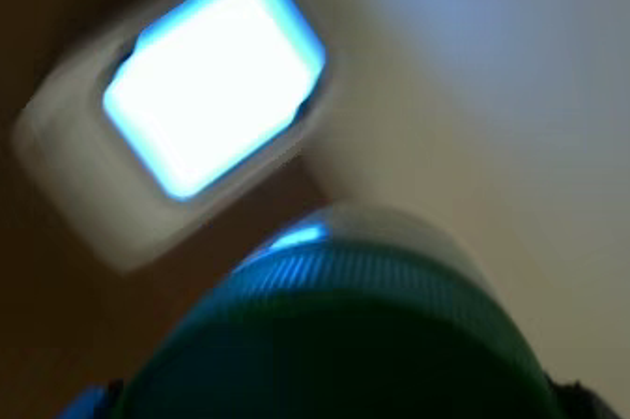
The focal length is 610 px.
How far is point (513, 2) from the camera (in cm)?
24.9
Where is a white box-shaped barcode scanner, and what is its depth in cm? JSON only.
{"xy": [169, 113], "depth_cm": 27.6}
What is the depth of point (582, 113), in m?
0.256
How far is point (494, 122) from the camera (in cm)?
29.2
